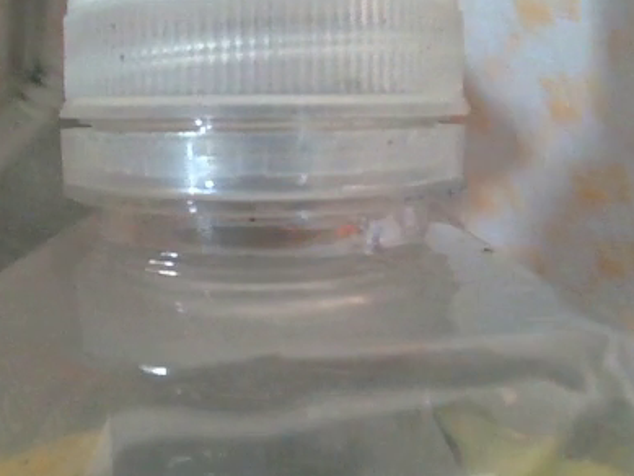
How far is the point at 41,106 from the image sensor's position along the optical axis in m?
0.641

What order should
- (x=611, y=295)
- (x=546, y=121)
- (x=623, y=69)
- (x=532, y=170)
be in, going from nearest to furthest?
1. (x=623, y=69)
2. (x=546, y=121)
3. (x=532, y=170)
4. (x=611, y=295)

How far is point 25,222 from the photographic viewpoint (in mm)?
540

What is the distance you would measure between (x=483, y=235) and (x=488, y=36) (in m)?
0.219

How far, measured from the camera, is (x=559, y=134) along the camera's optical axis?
580mm

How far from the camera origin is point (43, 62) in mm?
670

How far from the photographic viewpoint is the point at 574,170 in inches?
23.65

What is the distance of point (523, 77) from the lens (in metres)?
0.554

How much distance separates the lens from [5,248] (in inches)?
20.39

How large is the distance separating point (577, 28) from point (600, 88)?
0.058 metres

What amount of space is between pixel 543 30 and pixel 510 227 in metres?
0.210

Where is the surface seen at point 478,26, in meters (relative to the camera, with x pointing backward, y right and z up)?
(-0.533, 0.132, 0.174)

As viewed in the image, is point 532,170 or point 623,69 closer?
point 623,69

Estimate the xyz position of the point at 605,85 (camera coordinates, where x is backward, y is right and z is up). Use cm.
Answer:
(-54.0, 23.5, 12.5)

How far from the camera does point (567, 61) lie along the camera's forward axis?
0.534 m

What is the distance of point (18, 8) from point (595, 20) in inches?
20.74
